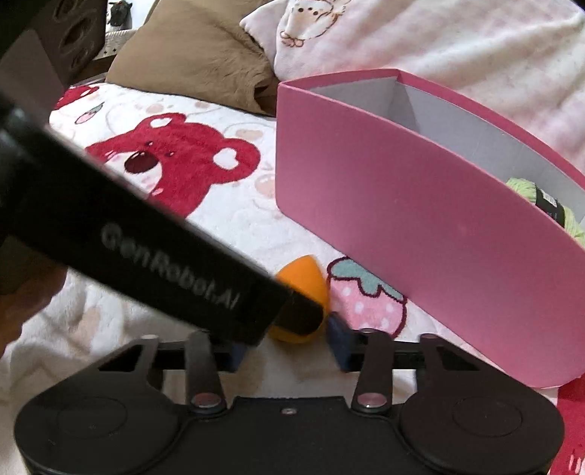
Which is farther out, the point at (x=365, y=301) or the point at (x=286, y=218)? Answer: The farther one is the point at (x=286, y=218).
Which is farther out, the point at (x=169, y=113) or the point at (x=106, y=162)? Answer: The farther one is the point at (x=169, y=113).
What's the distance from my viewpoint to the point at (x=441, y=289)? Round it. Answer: 16 cm, roughly.
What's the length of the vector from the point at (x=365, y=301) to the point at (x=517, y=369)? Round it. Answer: Around 13 cm.
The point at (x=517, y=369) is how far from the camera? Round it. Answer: Its depth is about 13 cm.
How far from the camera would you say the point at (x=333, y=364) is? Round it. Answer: The point at (x=333, y=364) sits about 15 cm away.
